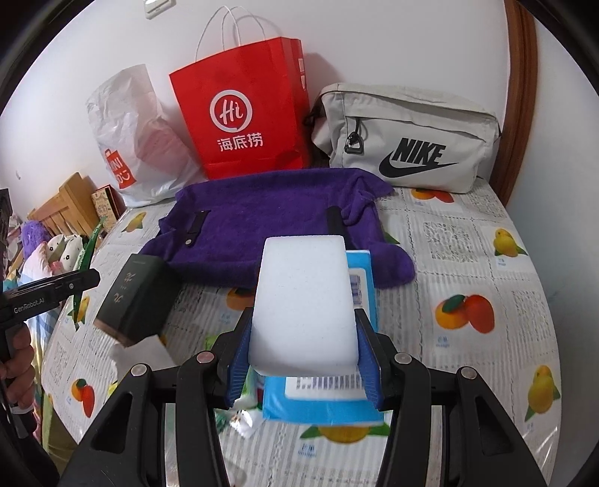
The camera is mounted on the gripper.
From the camera's view, to reach the white sponge block at (304, 333), which way must the pale grey Nike bag at (414, 137) travel horizontally?
Left
right or left: where does the blue-and-white package have to go to get to the pale grey Nike bag at (414, 137)?
Right
Which way does the blue-and-white package need to move relative to the camera to reach the pale grey Nike bag at (414, 137), farther or closer?
Farther
In the image, should the pale grey Nike bag at (414, 137) move up or down to reach the white sponge block at (304, 333)?
Down
Is the white sponge block at (304, 333) under 10 centimeters across? (yes/no)
Yes
